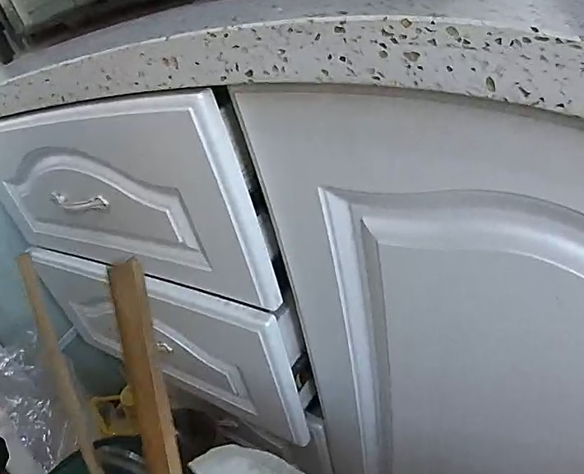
Depth-wise, of the surface at (518, 241) and the surface at (155, 464), the nearer is the surface at (155, 464).
The segment joining the surface at (188, 160) and the surface at (518, 241) has a length of 24.7 centimetres.
The real-world distance between the surface at (496, 305) and the surface at (179, 78) is approximately 26.9 centimetres.
In camera coordinates, the surface at (188, 160) has a depth of 39.5 centimetres.
